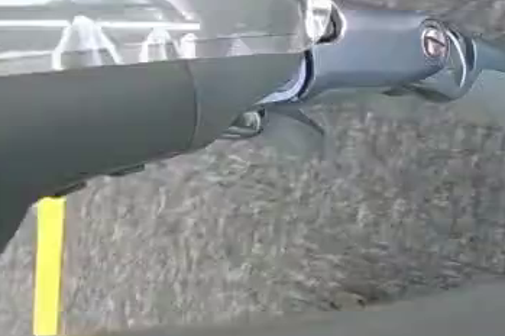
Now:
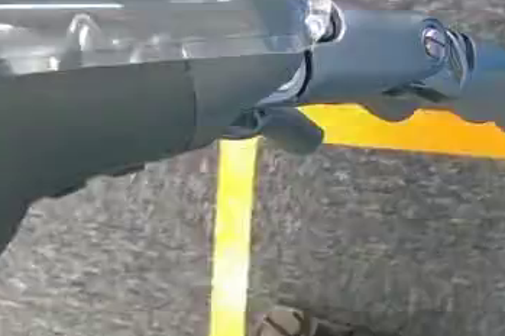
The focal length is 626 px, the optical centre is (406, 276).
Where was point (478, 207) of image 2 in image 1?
out of view
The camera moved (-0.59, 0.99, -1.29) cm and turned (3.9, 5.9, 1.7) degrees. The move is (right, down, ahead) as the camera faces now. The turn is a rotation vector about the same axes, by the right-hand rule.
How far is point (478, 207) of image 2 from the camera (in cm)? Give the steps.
In image 1: out of view, so can't triangulate
Estimated depth ~ 28.7 cm
